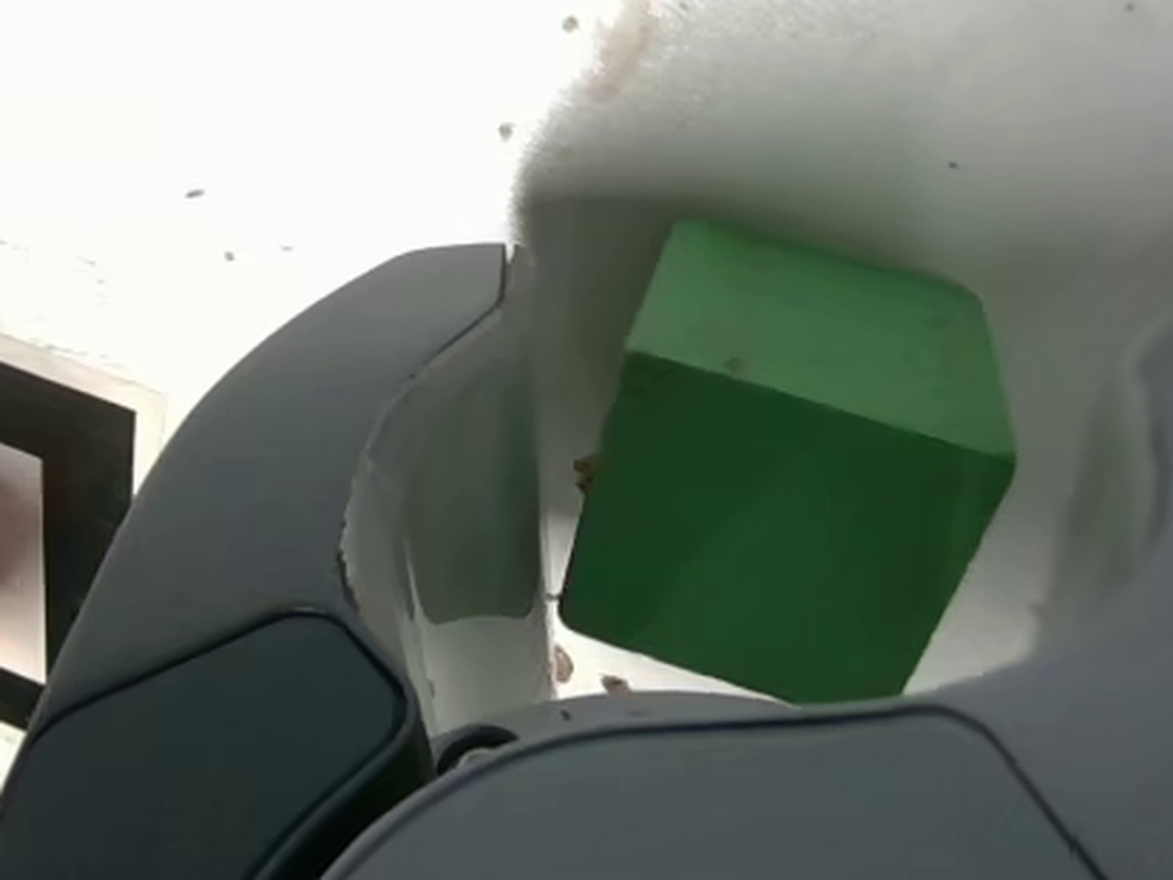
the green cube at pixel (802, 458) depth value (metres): 0.11
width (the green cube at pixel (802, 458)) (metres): 0.04
